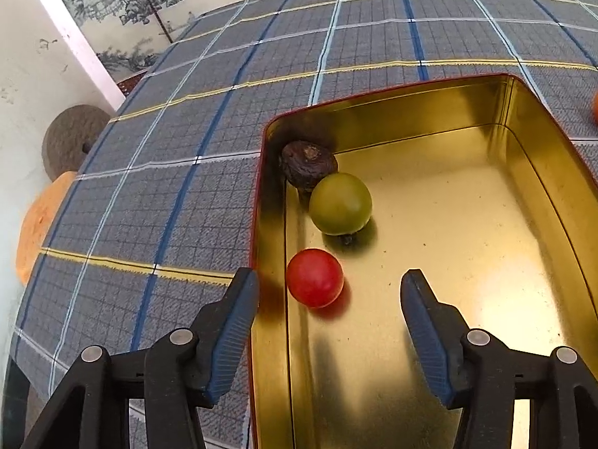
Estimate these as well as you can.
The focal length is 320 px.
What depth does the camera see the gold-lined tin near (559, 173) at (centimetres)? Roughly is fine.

15 centimetres

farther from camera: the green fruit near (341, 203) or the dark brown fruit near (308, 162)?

the dark brown fruit

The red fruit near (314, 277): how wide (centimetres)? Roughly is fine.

3 centimetres

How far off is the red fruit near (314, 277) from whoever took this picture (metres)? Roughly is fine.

0.15 metres

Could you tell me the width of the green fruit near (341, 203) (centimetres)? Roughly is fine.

4 centimetres

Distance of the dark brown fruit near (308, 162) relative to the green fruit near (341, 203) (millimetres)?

43 millimetres

